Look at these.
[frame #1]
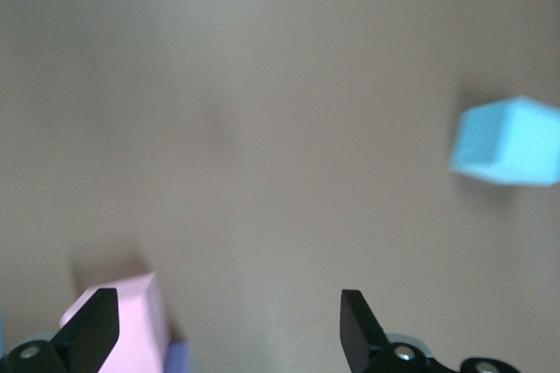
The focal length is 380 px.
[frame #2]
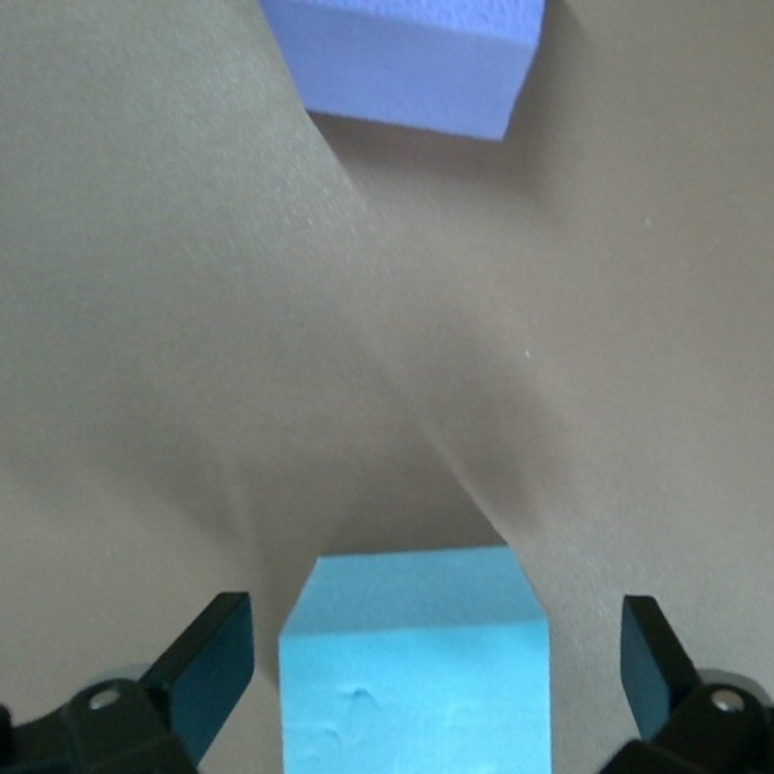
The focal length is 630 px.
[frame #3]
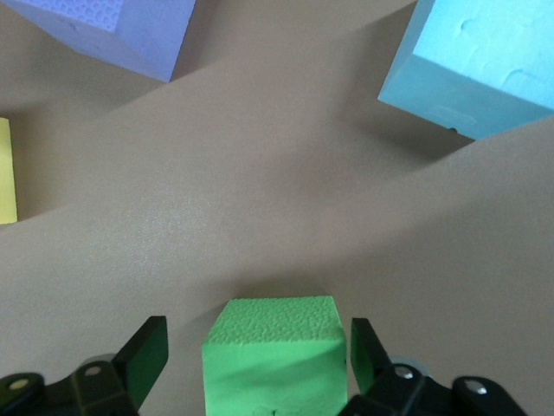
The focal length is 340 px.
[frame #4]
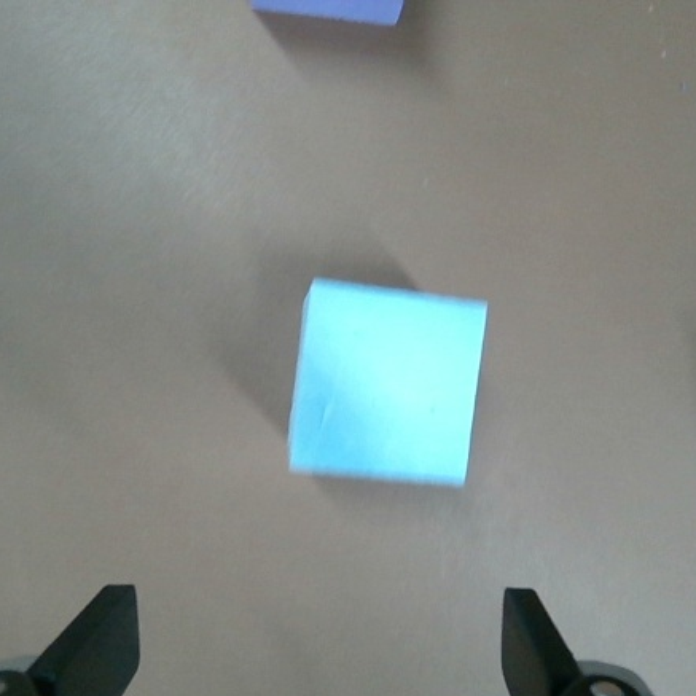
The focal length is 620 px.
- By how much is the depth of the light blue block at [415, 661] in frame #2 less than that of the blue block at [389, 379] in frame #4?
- 6.9 centimeters
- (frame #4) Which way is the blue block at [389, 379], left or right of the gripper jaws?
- right
